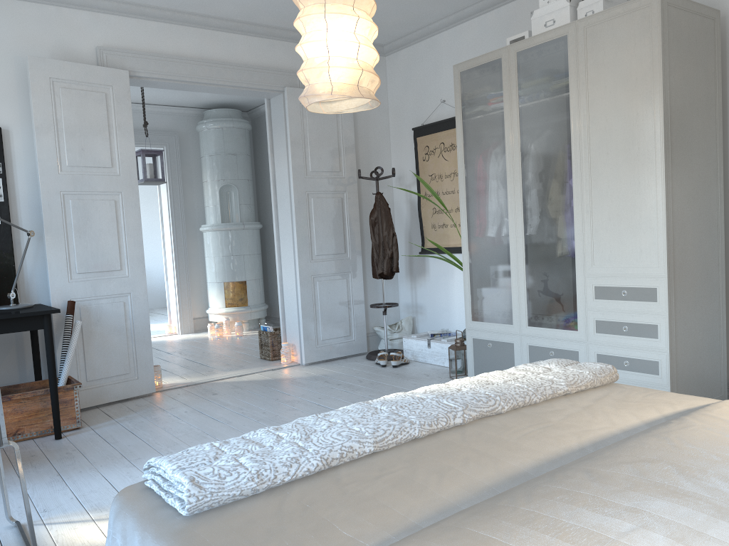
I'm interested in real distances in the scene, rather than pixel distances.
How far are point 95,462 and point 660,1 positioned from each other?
3.63 metres

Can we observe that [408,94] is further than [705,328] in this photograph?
Yes

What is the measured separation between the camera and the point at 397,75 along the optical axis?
229 inches

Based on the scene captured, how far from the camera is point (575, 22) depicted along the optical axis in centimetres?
345

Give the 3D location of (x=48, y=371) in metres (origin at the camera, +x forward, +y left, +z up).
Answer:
(3.63, 1.82, -0.50)

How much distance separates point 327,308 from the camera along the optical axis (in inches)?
217

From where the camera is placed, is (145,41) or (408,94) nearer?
(145,41)

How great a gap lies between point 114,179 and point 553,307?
12.6 feet

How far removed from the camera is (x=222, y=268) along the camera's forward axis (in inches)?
303

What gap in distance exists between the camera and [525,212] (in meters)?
6.35

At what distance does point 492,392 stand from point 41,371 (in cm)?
358

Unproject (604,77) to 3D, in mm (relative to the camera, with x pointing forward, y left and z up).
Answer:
(3351, -1272, 1103)

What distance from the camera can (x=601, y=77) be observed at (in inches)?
132

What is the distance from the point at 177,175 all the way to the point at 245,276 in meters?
1.51

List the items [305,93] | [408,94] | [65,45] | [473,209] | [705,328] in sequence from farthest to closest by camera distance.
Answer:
1. [473,209]
2. [408,94]
3. [65,45]
4. [705,328]
5. [305,93]

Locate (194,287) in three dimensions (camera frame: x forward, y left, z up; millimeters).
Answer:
(8027, 2159, -38)

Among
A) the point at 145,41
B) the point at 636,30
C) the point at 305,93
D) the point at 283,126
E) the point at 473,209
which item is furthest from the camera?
the point at 473,209

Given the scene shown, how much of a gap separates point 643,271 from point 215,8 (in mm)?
3511

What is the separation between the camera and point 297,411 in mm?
3960

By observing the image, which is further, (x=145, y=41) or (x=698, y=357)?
(x=145, y=41)

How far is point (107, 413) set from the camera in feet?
13.8

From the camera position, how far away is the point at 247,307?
306 inches

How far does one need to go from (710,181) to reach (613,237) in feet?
2.03
